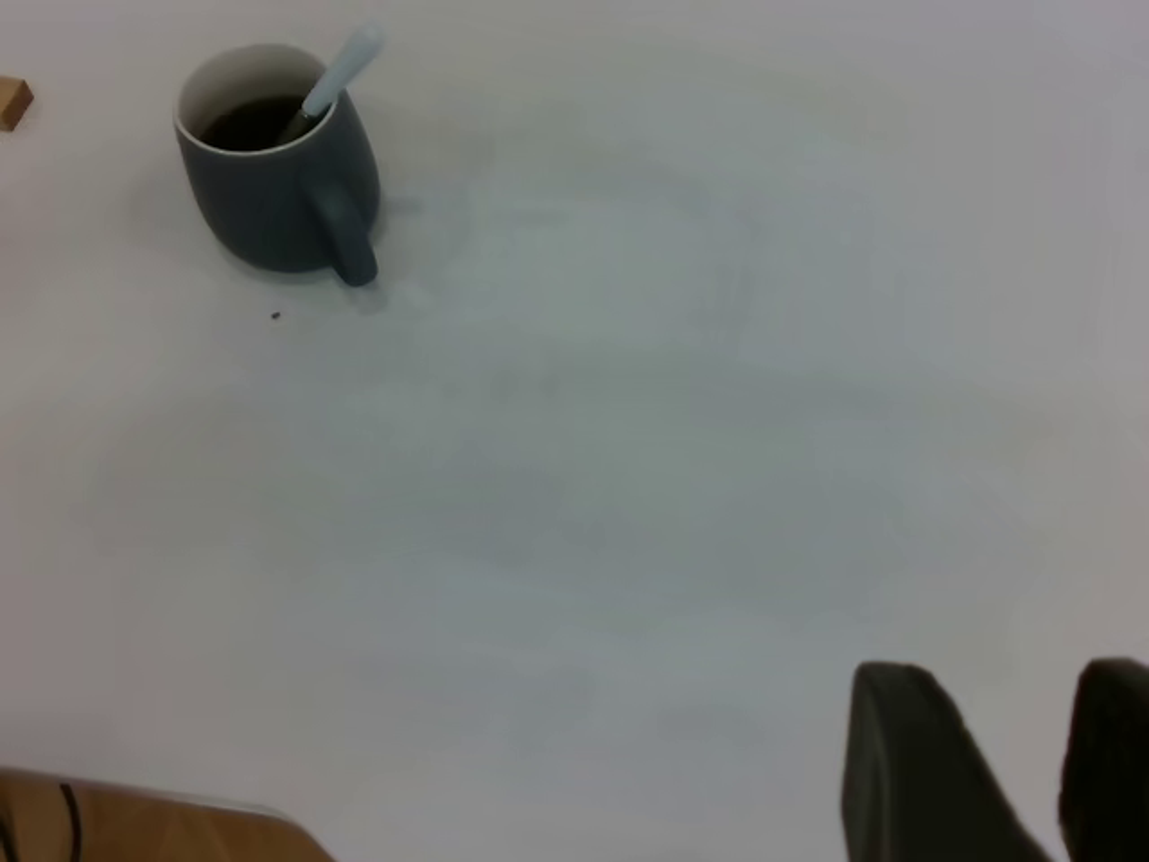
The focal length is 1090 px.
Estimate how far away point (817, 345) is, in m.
0.574
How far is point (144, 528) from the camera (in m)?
0.515
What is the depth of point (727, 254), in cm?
60.4
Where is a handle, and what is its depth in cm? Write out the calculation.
Position in the image: (333, 207)
Opposite edges: (321, 174), (365, 284)
Apparent size = sqrt((365 - 321)^2 + (284 - 174)^2) = 118 px
True size ≈ 6.1 cm
Depth = focal length * true size / apparent size = 1090 * 6.1 / 118 = 56.3 cm
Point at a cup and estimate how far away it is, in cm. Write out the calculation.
Position in the image: (293, 207)
Opposite edges: (195, 193), (371, 149)
Apparent size = sqrt((371 - 195)^2 + (193 - 149)^2) = 181 px
True size ≈ 9.2 cm
Depth = focal length * true size / apparent size = 1090 * 9.2 / 181 = 55.4 cm
